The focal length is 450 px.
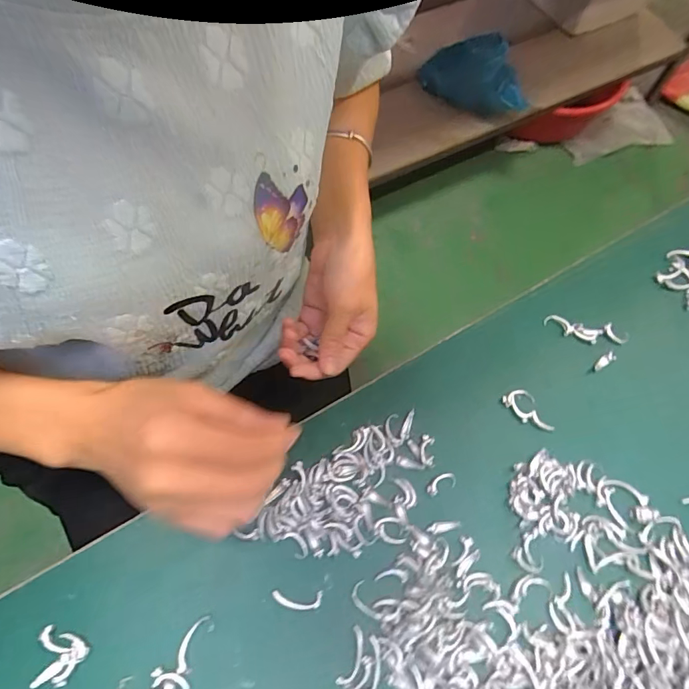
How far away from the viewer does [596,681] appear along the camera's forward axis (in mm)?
255

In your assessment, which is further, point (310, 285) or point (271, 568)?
point (310, 285)

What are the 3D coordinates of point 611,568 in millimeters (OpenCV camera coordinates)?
(171, 144, 290)

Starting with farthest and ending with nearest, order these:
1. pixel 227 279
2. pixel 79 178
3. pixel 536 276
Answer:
pixel 536 276
pixel 227 279
pixel 79 178

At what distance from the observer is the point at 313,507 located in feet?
0.955

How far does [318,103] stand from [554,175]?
1.366 m

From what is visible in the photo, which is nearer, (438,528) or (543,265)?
(438,528)

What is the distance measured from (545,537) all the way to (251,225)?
0.268 m

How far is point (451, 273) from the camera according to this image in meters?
1.298

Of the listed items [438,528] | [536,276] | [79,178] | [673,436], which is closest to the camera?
[79,178]

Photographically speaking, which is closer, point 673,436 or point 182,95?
point 182,95

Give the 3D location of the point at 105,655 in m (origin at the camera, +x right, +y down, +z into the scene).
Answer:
(-0.135, 0.175, 0.255)

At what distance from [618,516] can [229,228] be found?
30.7cm

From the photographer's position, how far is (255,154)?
0.739ft

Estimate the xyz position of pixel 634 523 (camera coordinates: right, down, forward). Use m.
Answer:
(0.193, 0.119, 0.302)

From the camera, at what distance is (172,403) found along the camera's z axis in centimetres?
22.9

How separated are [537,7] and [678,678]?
5.411ft

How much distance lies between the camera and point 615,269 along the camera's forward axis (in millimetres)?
534

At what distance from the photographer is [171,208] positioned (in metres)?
0.216

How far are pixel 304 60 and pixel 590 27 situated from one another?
1504 mm

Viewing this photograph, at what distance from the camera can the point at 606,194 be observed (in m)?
1.318

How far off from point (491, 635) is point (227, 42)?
344 mm

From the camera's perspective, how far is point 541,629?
0.274 m
